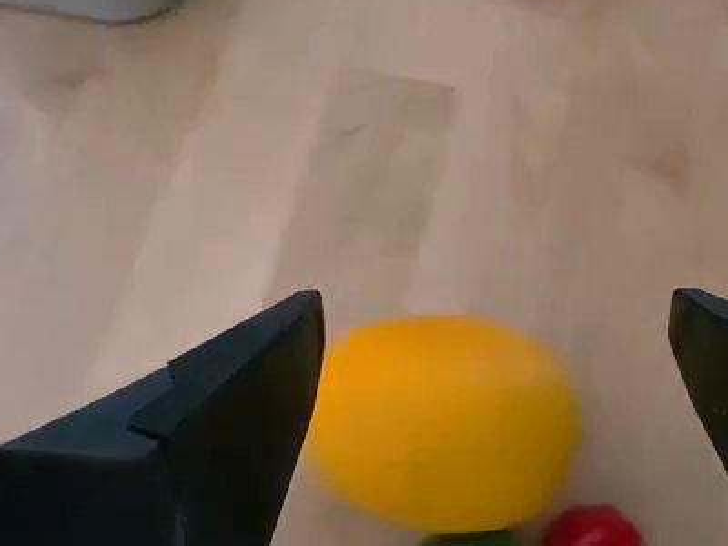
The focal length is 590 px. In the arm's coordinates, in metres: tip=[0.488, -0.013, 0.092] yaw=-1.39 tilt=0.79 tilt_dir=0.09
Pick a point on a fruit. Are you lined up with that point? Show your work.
Fruit: pixel (446, 419)
Going straight down, the gripper lands at: (469, 368)
Offset right in the picture ≈ -0.006 m
Offset up in the picture ≈ -0.012 m
Picture right, in the arm's axes = (cos(yaw), sin(yaw)) = (cos(-1.39), sin(-1.39)) = (0.180, -0.984)
Picture up, in the arm's axes = (-sin(yaw), cos(yaw)) = (0.984, 0.180)
Move = offset right · picture right + offset up · picture up = -0.006 · (0.180, -0.984) + (-0.012) · (0.984, 0.180) = (-0.013, 0.004) m
Goal = tip + move = (0.488, -0.013) + (-0.013, 0.004) = (0.475, -0.009) m
Length of the move = √((-0.013)² + 0.004²) = 0.014 m
Lined up (within 0.02 m)? 0.014 < 0.02, so yes
